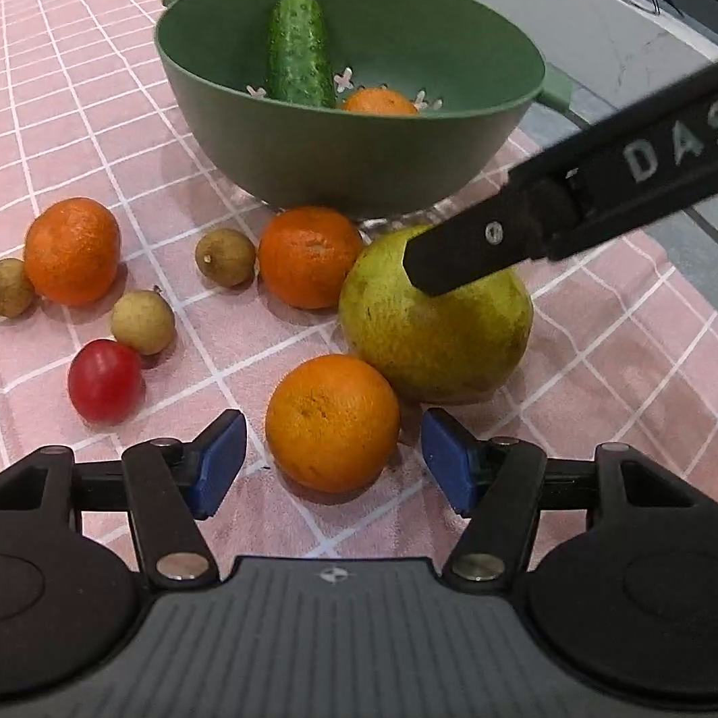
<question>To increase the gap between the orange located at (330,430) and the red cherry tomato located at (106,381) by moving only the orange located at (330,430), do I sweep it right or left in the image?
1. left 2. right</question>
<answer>2</answer>
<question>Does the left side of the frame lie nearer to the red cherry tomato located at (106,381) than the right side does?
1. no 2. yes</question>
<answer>2</answer>
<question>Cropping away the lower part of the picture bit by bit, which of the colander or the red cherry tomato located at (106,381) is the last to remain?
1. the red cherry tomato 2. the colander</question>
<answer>2</answer>
